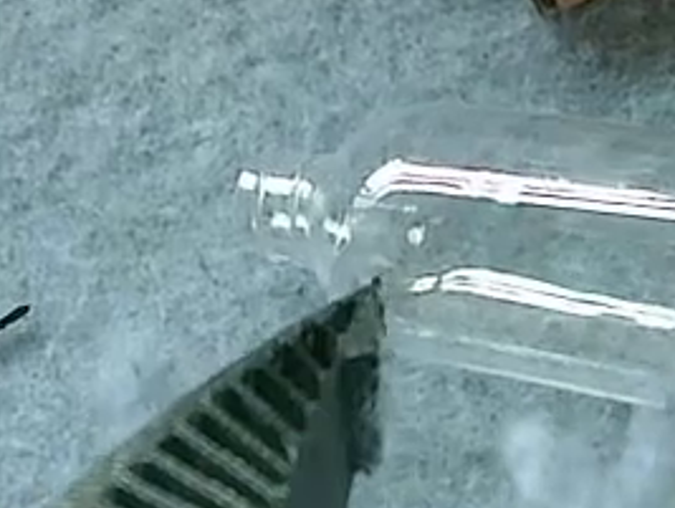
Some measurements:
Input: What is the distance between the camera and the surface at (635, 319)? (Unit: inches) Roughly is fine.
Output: Roughly 7 inches.
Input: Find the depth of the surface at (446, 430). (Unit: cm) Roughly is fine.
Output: Roughly 20 centimetres.
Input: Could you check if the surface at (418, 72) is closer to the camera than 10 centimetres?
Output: No.
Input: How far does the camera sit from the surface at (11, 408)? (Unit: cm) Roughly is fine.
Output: Roughly 23 centimetres.
